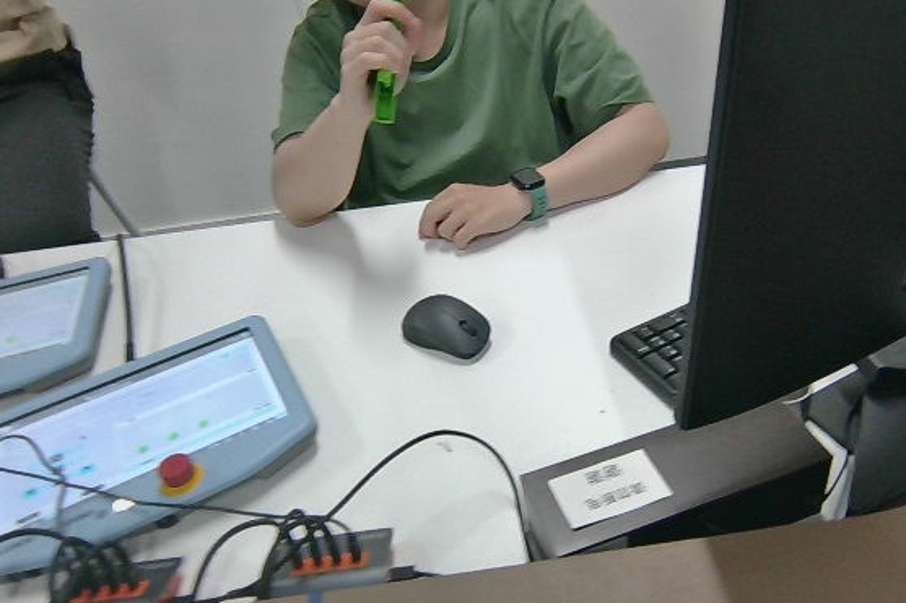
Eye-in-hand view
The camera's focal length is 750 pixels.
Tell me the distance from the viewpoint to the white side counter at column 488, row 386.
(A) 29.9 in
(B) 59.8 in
(A)
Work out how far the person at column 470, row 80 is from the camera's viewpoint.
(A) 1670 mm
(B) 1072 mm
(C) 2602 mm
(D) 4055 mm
(B)
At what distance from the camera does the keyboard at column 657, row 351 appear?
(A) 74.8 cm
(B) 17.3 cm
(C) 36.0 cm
(A)
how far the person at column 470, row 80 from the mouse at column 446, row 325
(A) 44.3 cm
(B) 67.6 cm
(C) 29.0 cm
(A)
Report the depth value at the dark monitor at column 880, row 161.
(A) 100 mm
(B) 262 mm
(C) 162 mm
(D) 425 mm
(D)
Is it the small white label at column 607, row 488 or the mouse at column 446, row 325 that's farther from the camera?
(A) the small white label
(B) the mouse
(B)
